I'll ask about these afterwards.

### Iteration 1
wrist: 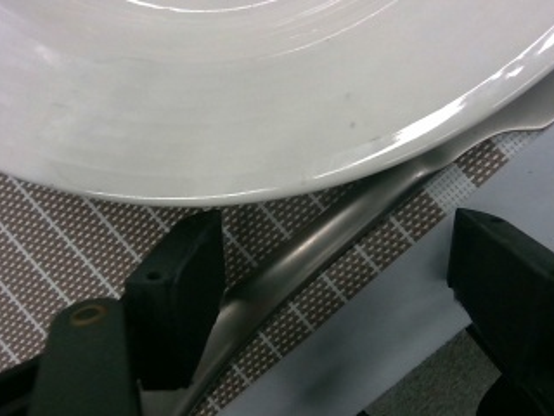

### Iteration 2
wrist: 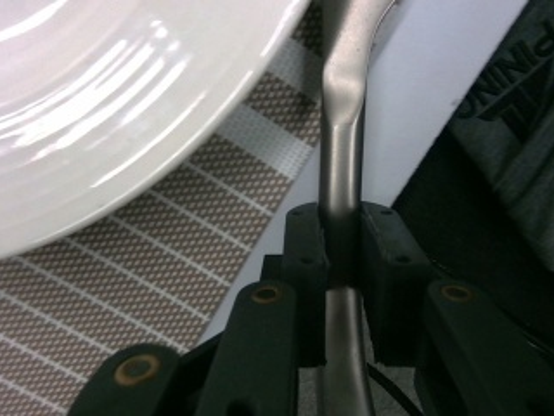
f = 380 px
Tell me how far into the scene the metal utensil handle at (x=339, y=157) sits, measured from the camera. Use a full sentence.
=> In this image, the depth of the metal utensil handle at (x=339, y=157) is roughly 8.9 cm.
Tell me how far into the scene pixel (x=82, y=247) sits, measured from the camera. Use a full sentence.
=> From the viewpoint of this photo, pixel (x=82, y=247) is 11.8 cm away.
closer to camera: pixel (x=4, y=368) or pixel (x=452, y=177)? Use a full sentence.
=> From the camera's viewpoint, the closer of pixel (x=4, y=368) and pixel (x=452, y=177) is pixel (x=4, y=368).
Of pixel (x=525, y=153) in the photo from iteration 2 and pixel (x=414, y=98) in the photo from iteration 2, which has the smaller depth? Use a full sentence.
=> Looking at pixel (x=525, y=153) in the photo from iteration 2 and pixel (x=414, y=98) in the photo from iteration 2, the camera sits closer to pixel (x=414, y=98) in the photo from iteration 2.
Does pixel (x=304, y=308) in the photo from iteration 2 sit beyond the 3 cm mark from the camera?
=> Yes.
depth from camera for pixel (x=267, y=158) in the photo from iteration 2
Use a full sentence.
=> Pixel (x=267, y=158) in the photo from iteration 2 has a depth from the camera of 11.2 cm.
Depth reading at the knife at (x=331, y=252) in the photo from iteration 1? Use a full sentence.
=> The depth of the knife at (x=331, y=252) in the photo from iteration 1 is 10.6 cm.
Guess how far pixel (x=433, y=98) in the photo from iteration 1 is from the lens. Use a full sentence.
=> Along the camera's viewing axis, pixel (x=433, y=98) in the photo from iteration 1 is 6.9 cm out.
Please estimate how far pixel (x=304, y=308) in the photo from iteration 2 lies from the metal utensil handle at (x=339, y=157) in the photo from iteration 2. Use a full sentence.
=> The actual distance between pixel (x=304, y=308) in the photo from iteration 2 and the metal utensil handle at (x=339, y=157) in the photo from iteration 2 is close to 3.7 cm.
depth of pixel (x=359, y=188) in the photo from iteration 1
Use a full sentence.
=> The depth of pixel (x=359, y=188) in the photo from iteration 1 is 10.4 cm.
